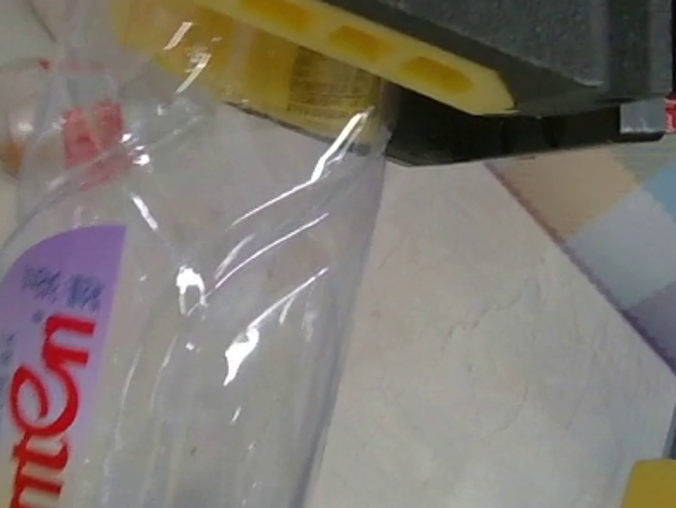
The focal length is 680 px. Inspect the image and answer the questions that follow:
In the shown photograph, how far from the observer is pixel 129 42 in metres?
0.101

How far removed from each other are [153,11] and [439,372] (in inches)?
14.44

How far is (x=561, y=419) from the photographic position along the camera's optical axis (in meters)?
0.486

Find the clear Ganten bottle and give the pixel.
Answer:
(186,396)

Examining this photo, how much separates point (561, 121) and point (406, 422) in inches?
11.90

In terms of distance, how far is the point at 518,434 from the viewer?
1.475 feet

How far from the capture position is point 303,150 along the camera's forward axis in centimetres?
11.3

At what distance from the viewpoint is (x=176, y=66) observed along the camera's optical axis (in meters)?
0.103

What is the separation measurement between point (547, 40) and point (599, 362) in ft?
1.717

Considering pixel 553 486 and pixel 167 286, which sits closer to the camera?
pixel 167 286

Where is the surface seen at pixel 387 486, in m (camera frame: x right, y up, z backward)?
(0.026, -0.123, -0.363)

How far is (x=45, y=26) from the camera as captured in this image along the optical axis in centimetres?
40.2

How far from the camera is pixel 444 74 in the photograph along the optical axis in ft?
0.306

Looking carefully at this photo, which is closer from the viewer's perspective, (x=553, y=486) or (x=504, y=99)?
(x=504, y=99)

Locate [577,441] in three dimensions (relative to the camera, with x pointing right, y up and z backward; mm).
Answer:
(164, -129, -482)

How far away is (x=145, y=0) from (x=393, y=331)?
35.0cm

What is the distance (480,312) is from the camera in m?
0.501

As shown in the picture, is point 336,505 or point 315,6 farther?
point 336,505
